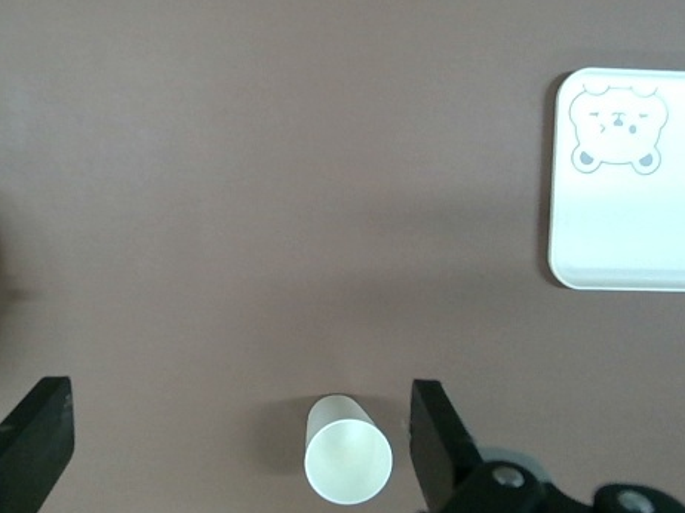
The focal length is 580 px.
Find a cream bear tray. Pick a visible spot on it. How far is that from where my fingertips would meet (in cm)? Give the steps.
Where the fingertips would meet: at (241, 410), depth: about 16.4 cm
Cream bear tray: at (650, 143), depth: about 57.9 cm
Ahead = object depth - fingertip depth = 57.9 - 16.4 = 41.5 cm
Right of the fingertips: about 38.9 cm
Down from the fingertips: about -11.3 cm
Total distance = sqrt(ahead^2 + right^2 + down^2) = sqrt(41.5^2 + 38.9^2 + (-11.3)^2) = 58.0 cm
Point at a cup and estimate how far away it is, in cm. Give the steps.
Location: (347, 449)
Edge pixels: (306, 449), (390, 449)
Span in pixels = 390 - 306 = 84 px
Actual span: about 7.3 cm
Depth = focal length * actual span / span in pixels = 580 * 7.3 / 84 = 50.4 cm
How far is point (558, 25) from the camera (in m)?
0.575
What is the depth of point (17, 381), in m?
0.572
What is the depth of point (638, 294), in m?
0.588
